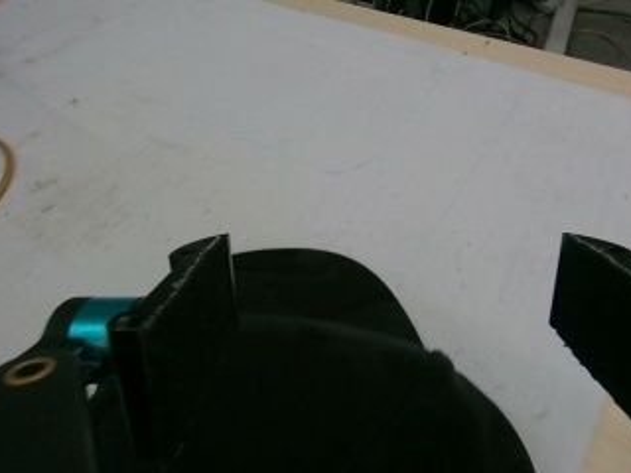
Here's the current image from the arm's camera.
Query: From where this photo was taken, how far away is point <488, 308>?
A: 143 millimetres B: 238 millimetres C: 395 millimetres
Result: B
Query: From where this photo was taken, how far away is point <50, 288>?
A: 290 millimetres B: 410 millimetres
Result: A
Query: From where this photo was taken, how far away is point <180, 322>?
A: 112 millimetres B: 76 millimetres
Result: B
